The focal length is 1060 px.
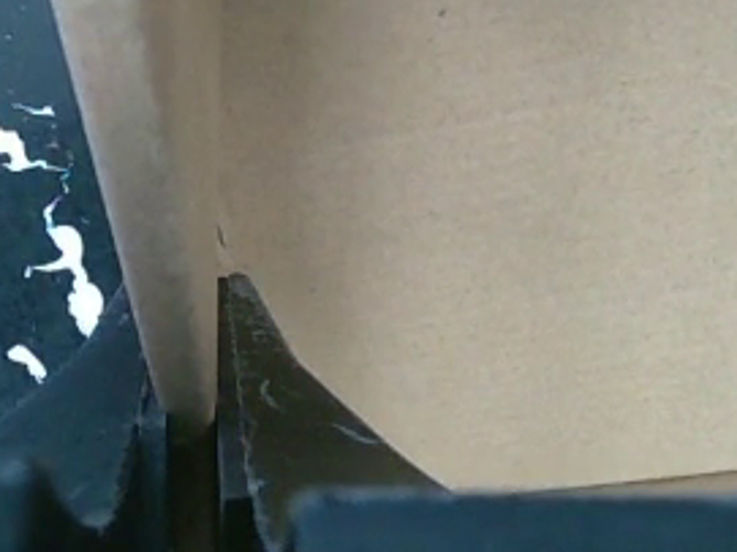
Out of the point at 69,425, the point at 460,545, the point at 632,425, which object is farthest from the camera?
the point at 632,425

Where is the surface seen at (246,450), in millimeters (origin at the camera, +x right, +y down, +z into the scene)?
(-10, 14, 86)

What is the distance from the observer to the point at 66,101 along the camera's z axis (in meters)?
0.258

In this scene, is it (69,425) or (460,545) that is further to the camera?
(69,425)

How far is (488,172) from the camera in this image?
17.3 cm

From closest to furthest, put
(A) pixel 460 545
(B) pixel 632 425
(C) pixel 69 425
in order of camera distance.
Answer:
(A) pixel 460 545
(C) pixel 69 425
(B) pixel 632 425

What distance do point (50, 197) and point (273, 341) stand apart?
16.0 centimetres

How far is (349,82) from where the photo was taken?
0.161 m

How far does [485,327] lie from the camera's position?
190 millimetres

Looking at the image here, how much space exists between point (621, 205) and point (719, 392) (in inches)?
1.96

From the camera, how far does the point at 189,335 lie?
98 mm

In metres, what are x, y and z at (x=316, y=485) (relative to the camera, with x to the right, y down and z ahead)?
(-0.004, 0.015, 0.078)

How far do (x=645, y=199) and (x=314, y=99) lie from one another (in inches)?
2.28

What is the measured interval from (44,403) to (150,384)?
1.0 centimetres

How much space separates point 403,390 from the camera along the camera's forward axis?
19.5 centimetres

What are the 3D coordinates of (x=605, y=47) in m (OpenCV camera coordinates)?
(0.035, -0.035, 0.163)

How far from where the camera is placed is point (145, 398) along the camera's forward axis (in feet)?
0.315

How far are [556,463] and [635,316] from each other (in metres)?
0.038

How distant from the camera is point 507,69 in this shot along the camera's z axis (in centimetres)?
16.3

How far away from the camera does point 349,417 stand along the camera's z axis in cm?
9.4

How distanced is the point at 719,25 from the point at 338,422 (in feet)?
0.335
